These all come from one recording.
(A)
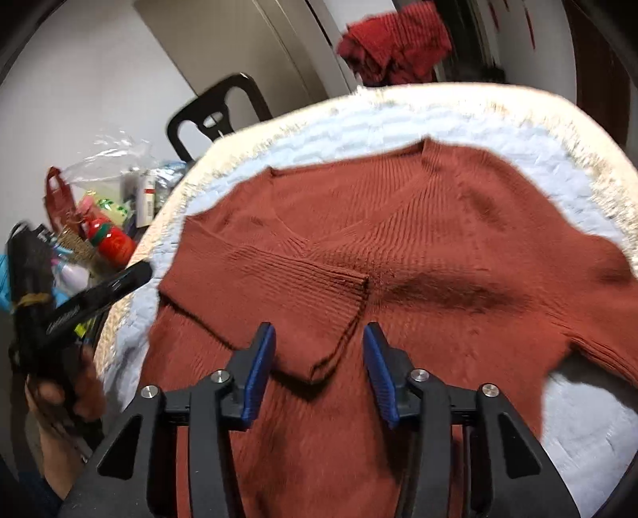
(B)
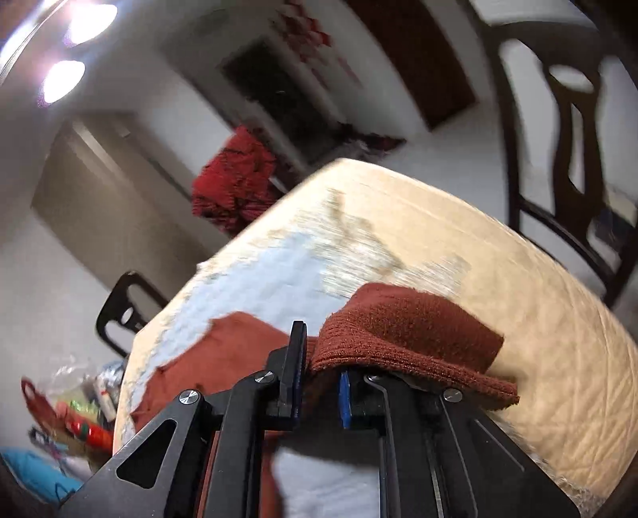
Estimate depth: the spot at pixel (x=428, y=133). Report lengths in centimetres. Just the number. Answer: 183.0
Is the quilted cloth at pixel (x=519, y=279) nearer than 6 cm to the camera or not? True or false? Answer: False.
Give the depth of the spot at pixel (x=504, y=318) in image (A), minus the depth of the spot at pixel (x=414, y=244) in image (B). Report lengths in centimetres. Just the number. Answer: -12.7
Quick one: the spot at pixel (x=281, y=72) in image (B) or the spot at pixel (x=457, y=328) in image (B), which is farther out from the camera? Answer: spot at pixel (x=281, y=72) in image (B)
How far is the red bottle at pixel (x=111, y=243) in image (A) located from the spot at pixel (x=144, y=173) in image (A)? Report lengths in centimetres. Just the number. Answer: 20.0
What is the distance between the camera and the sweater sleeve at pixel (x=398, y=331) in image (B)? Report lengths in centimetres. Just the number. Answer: 10.5
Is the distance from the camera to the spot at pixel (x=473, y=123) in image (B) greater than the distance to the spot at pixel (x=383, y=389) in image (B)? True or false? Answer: True.
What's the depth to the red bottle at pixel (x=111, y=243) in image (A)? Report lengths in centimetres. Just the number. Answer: 37.1
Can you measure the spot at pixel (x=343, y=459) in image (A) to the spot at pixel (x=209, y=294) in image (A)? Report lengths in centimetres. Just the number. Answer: 16.3
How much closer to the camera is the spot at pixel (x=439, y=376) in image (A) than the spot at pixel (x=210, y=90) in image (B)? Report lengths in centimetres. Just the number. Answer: 209.4
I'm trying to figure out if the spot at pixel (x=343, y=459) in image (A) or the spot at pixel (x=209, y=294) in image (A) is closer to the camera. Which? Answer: spot at pixel (x=343, y=459) in image (A)
